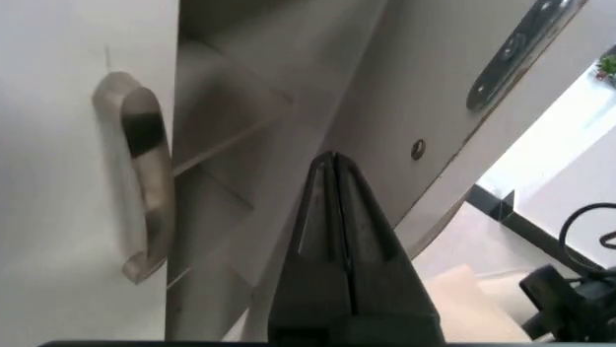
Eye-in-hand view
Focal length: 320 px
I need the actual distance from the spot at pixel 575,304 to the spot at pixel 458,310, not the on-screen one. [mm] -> ~111 millimetres
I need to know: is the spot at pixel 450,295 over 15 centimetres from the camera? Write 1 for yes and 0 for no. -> 1
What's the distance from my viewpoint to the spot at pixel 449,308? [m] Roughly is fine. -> It's about 0.29 metres away.
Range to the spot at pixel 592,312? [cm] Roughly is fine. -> Approximately 28 centimetres.
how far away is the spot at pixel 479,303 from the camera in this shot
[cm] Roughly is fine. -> Roughly 30 centimetres from the viewpoint.
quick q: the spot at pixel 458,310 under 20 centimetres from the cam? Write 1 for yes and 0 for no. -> 0
